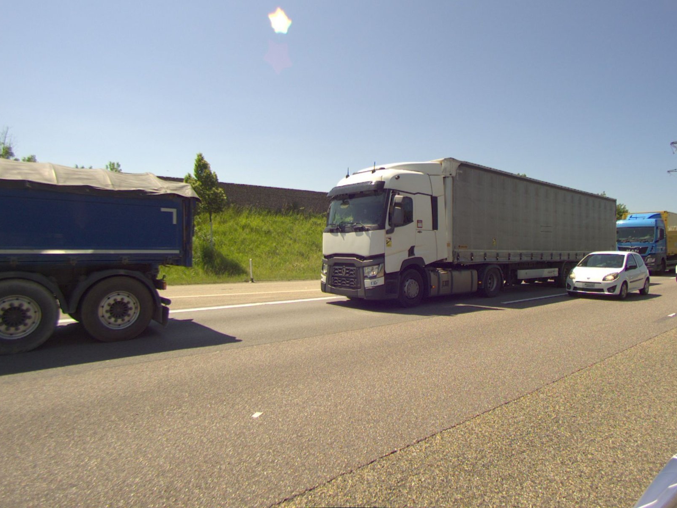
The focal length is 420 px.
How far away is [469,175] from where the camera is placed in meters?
12.2

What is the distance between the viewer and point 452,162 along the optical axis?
38.4 feet

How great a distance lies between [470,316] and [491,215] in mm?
4816

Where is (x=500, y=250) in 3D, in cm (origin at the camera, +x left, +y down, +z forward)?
(-521, -12, 1334)

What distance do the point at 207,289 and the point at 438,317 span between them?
9522mm

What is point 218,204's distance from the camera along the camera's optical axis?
926 inches

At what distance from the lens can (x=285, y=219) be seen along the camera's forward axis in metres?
29.4

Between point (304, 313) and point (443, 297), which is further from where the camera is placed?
point (443, 297)

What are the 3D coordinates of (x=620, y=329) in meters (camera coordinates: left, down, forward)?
(-5.20, 1.35, 7.63)

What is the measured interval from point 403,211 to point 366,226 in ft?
4.44

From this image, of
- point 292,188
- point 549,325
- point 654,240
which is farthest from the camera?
point 292,188

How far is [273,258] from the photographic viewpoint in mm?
25398

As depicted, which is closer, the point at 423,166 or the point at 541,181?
the point at 423,166

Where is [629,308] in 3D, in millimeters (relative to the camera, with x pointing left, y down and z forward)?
(-7447, 1340, 10569)

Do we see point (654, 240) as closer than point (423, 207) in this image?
No

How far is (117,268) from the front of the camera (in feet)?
23.0

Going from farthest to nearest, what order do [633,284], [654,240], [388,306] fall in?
1. [654,240]
2. [633,284]
3. [388,306]

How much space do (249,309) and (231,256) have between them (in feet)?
47.3

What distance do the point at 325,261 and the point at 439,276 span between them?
3166 millimetres

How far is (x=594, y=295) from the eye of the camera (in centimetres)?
1359

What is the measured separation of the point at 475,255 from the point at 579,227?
759 centimetres

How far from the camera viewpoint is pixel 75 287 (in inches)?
267

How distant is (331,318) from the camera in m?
9.05
